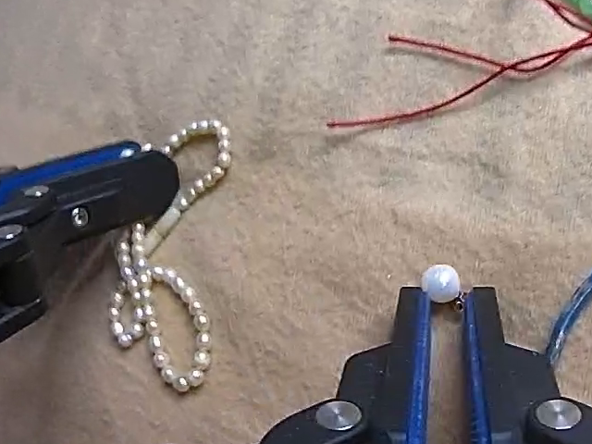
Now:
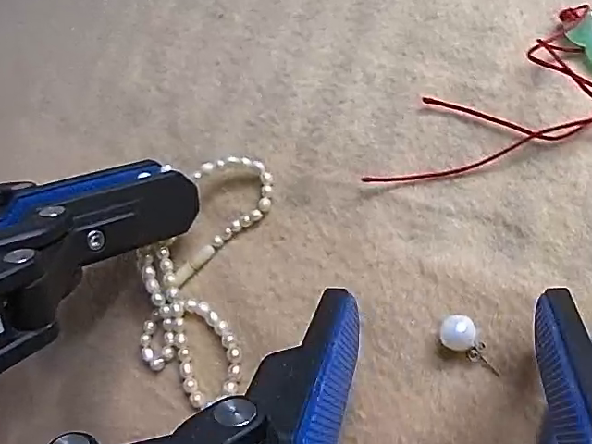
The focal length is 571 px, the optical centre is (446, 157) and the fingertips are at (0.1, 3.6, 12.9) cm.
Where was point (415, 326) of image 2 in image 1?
[392, 279]
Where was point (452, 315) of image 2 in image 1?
[432, 265]
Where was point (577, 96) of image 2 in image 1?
[552, 25]
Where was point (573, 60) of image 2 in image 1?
out of view
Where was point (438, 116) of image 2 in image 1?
[406, 54]
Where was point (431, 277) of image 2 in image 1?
[405, 226]
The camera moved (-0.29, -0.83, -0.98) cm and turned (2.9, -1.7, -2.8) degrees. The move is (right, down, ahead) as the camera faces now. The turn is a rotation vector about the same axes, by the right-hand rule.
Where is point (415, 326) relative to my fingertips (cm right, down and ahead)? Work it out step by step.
Same point in image 1: (392, 279)
Lens distortion: too large to triangulate
Depth by eye ~ 13.9 cm
Right of the camera = (x - centre x) * depth / focal length = (415 - 446) * 13.9 / 571 = -0.8 cm
Down from the camera = (y - centre y) * depth / focal length = (326 - 157) * 13.9 / 571 = 4.1 cm
Offset = (right, down, depth) - fingertips = (-0.8, 4.1, 13.9) - (0.1, 3.6, 12.9) = (-0.9, 0.5, 1.0) cm
Between the fingers? maybe
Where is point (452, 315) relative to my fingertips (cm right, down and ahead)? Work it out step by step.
Same point in image 1: (432, 265)
Lens distortion: too large to triangulate
Depth by eye ~ 13.8 cm
Right of the camera = (x - centre x) * depth / focal length = (452 - 446) * 13.8 / 571 = 0.1 cm
Down from the camera = (y - centre y) * depth / focal length = (315 - 157) * 13.8 / 571 = 3.8 cm
Offset = (right, down, depth) - fingertips = (0.1, 3.8, 13.8) - (0.1, 3.6, 12.9) = (0.0, 0.2, 0.9) cm
Between the fingers? maybe
